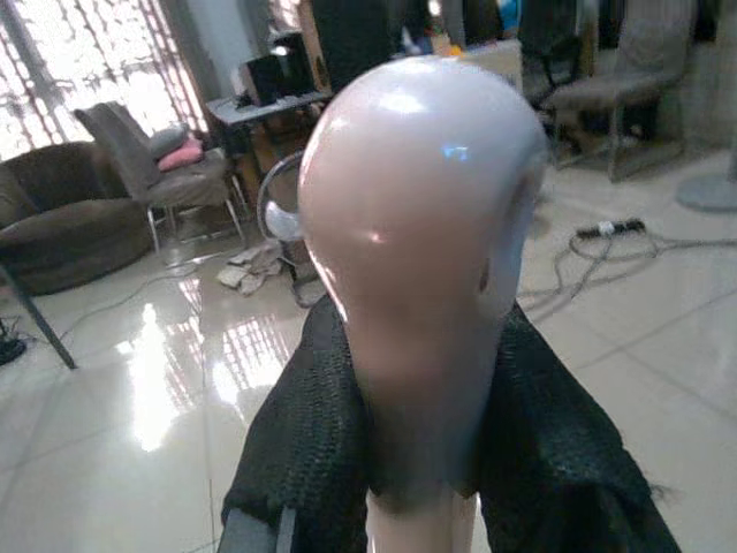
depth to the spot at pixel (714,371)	40.0 inches
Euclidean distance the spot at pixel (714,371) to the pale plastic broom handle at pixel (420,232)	48.0 inches
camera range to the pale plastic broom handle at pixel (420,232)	2.6 inches
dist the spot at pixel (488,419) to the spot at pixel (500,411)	0.1 inches
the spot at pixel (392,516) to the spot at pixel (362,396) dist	1.2 inches
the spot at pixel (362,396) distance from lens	2.5 inches
